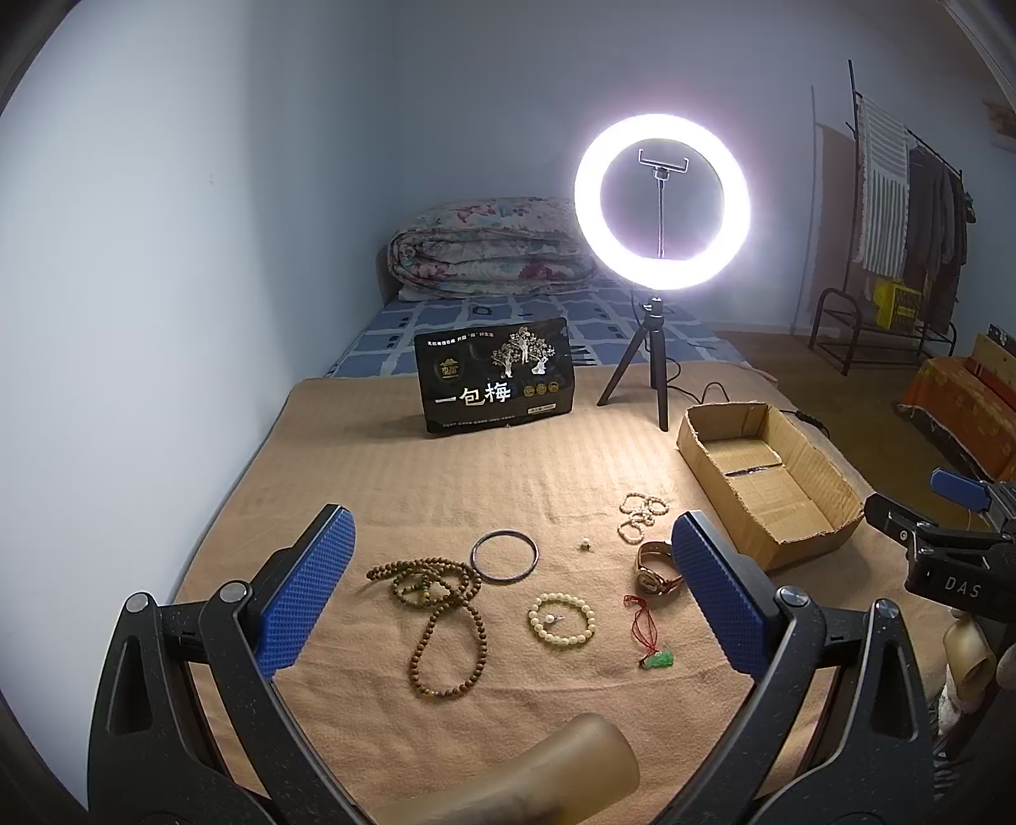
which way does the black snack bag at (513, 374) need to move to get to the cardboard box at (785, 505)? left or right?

Right

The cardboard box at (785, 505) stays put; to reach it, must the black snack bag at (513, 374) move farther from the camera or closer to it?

Closer

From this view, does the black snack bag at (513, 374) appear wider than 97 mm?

Yes

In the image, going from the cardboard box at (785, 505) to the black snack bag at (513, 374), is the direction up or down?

Up

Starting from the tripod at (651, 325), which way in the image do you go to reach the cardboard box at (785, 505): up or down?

Down

